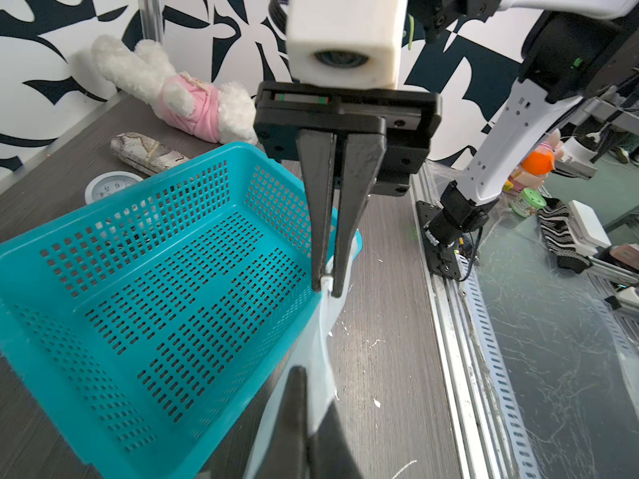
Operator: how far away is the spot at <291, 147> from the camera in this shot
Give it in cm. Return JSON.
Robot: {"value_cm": 15.4}
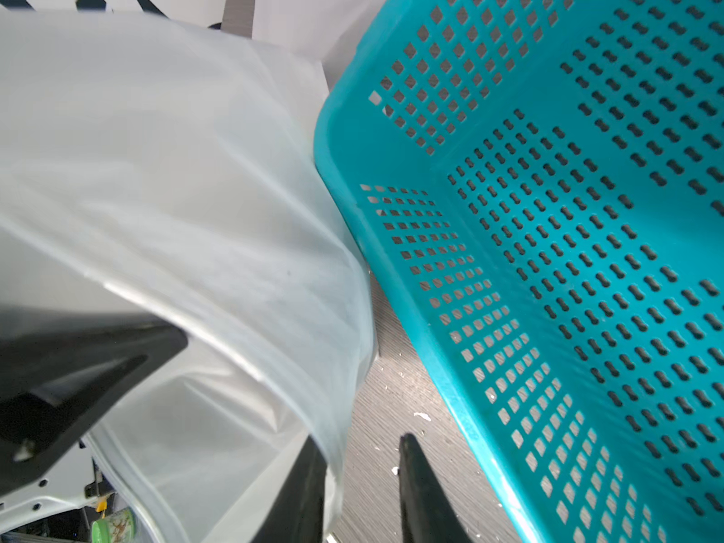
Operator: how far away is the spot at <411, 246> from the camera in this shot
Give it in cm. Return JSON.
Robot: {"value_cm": 18.7}
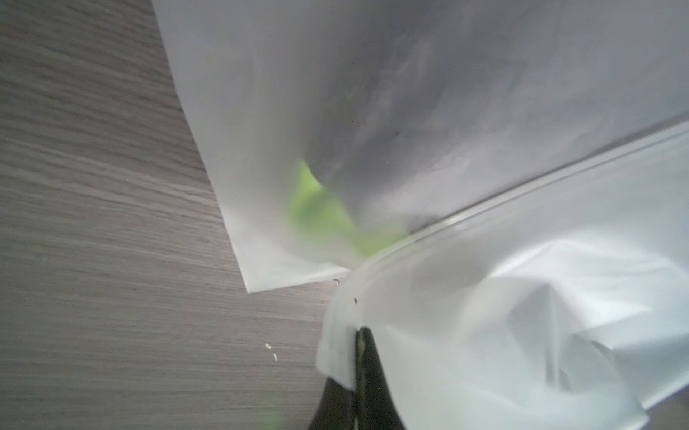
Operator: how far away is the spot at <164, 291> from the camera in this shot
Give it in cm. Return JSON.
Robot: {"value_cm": 12.7}
